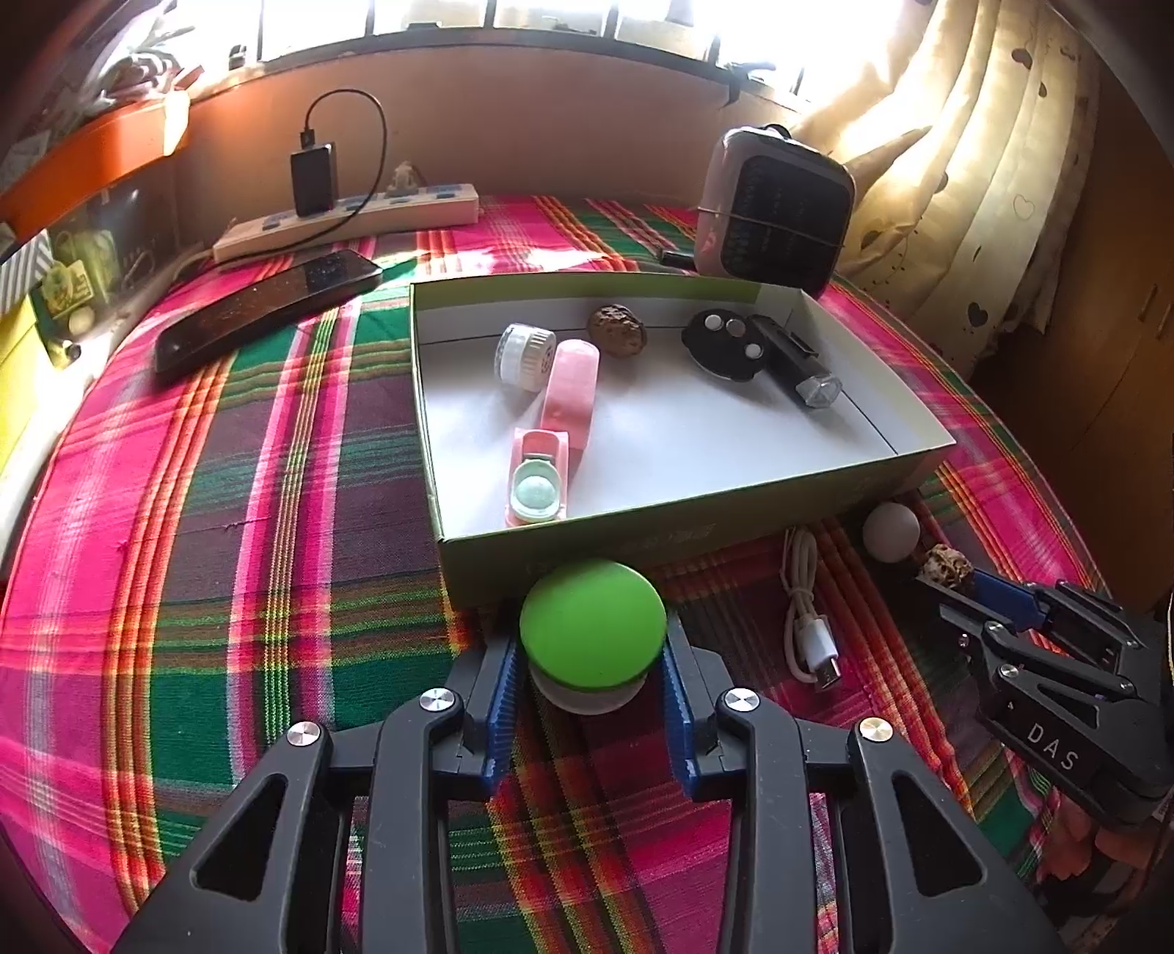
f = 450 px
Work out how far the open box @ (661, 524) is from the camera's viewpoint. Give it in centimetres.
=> 12.1
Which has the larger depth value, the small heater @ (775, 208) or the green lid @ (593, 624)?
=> small heater
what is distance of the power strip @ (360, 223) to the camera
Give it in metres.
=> 0.301
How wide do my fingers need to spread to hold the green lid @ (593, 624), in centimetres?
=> 3.3
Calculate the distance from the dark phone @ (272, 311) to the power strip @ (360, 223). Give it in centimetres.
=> 16.1
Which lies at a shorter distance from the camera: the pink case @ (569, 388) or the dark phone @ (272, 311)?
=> pink case
